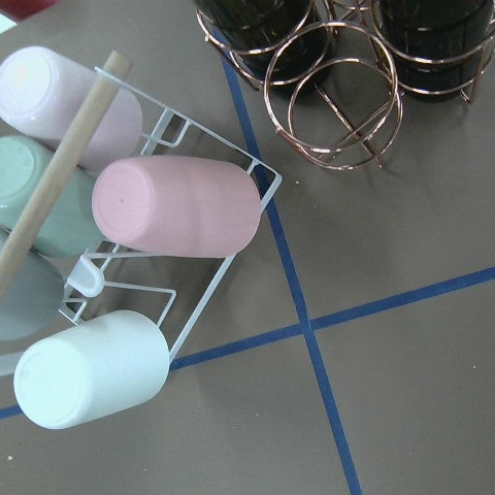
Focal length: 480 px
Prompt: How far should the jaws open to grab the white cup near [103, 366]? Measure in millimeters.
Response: around 61 mm

